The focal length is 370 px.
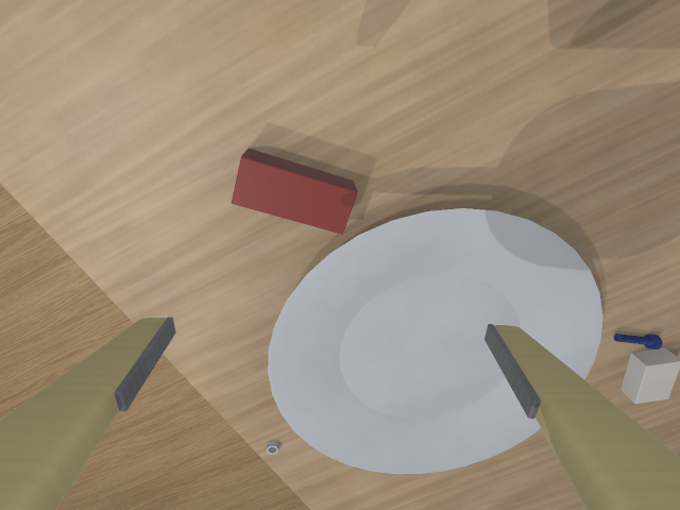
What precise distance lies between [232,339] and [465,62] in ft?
0.74

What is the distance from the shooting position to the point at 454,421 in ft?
1.01

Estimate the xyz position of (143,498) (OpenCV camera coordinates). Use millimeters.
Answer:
(-664, 825, 1265)

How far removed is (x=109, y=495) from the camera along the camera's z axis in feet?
4.09

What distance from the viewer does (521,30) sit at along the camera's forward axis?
0.631 ft

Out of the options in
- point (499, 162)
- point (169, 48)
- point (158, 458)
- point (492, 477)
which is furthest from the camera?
point (158, 458)

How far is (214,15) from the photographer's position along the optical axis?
18.1cm

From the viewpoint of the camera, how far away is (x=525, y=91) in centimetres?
20.5

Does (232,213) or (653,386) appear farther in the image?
(653,386)

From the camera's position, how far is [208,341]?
10.41 inches

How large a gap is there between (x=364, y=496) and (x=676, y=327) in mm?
300

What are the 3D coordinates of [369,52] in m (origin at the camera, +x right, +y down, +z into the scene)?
(0.015, -0.104, 0.192)

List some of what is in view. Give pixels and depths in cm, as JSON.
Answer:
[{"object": "bolt", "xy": [646, 340], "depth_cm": 28.2}, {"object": "nut", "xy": [272, 447], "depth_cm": 31.6}, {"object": "block", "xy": [293, 191], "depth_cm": 19.6}, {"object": "plate", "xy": [417, 338], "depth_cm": 27.1}]

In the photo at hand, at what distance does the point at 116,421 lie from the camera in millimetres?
1102

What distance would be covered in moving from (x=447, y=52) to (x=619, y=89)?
0.334 ft

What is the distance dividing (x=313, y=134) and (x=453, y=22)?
0.294 ft

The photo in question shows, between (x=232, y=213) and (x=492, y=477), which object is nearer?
(x=232, y=213)

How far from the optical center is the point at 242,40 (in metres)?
0.19
